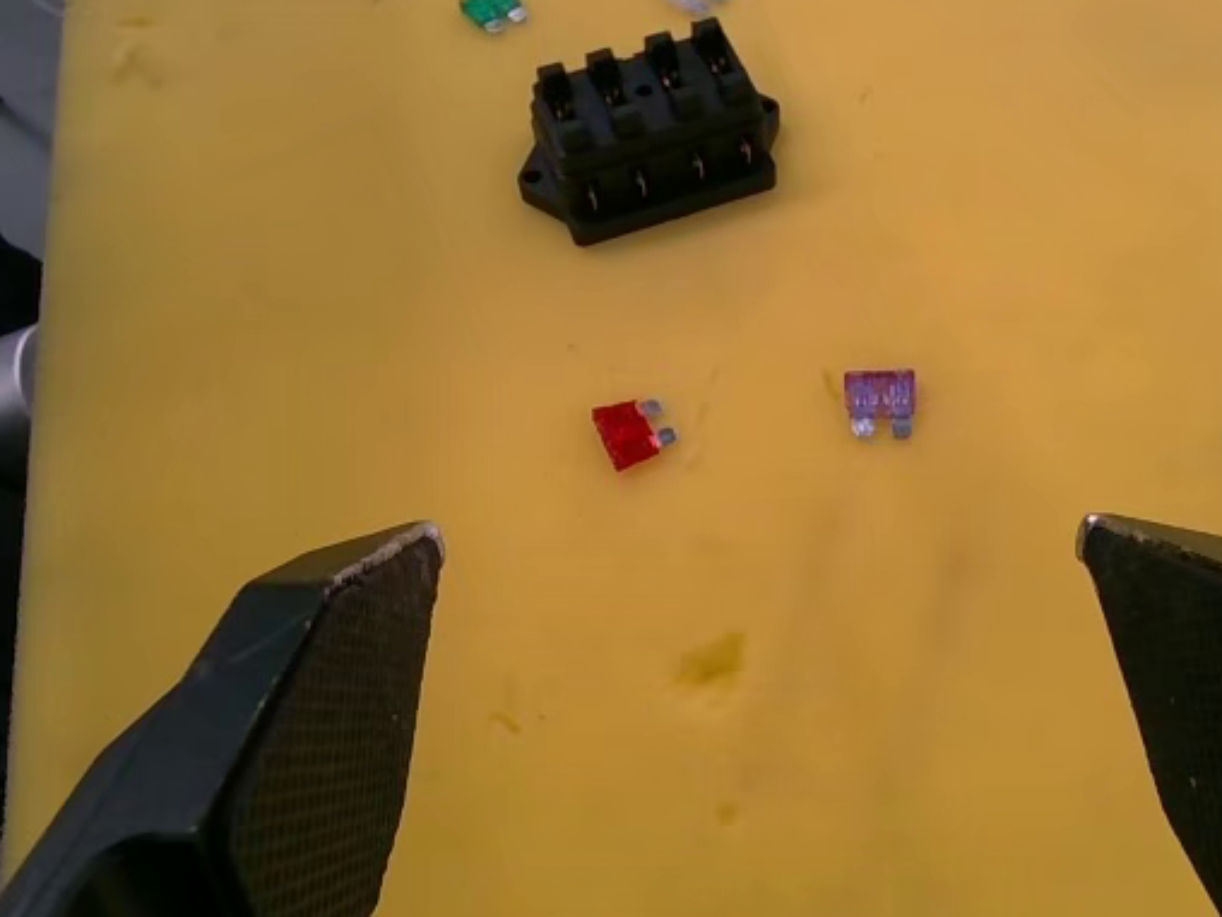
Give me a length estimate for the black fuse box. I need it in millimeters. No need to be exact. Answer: It comes to about 78 mm.
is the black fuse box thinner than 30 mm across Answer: No.
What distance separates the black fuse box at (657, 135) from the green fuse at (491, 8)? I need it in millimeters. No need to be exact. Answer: Roughly 111 mm.
